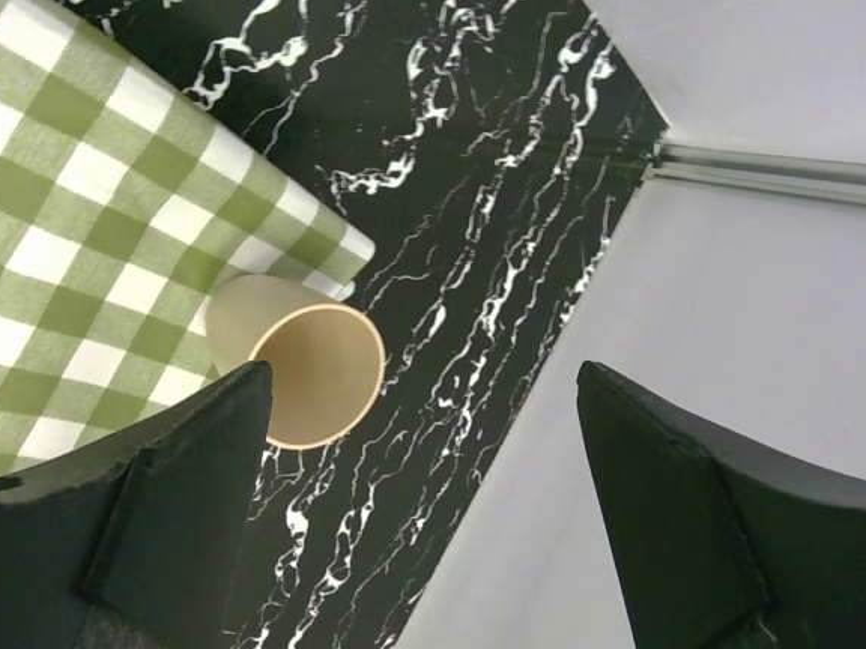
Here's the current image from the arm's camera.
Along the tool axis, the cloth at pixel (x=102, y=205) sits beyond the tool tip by 15 cm.
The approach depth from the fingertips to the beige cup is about 11 cm.
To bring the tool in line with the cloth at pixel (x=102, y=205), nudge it left.
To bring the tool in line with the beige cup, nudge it left.
